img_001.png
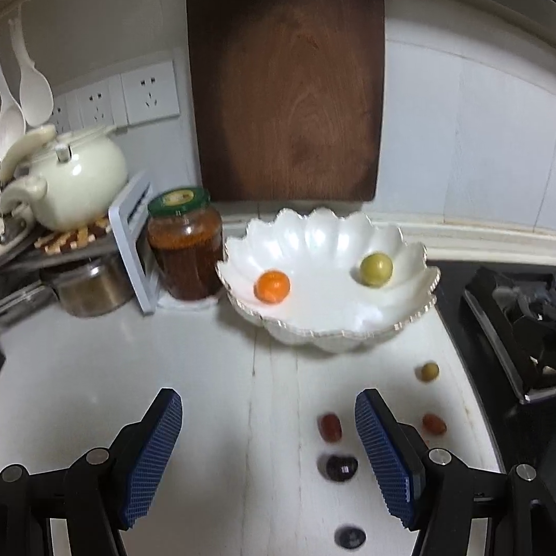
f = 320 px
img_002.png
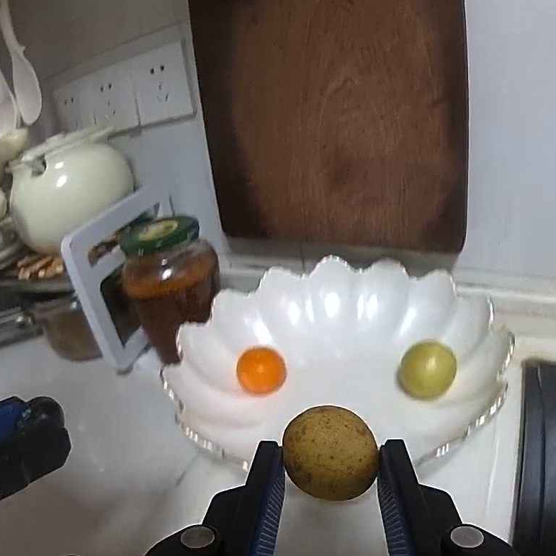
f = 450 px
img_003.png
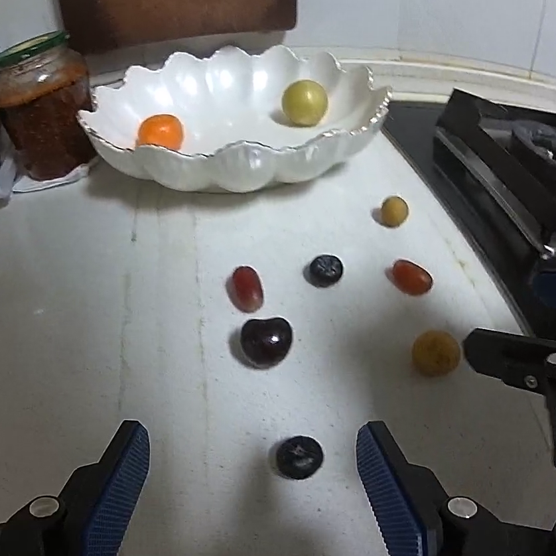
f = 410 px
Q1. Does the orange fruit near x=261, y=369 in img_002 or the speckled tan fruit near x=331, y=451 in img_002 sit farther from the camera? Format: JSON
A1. {"answer": "orange fruit"}

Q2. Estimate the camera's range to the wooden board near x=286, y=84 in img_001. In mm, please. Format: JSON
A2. {"answer_mm": 351}

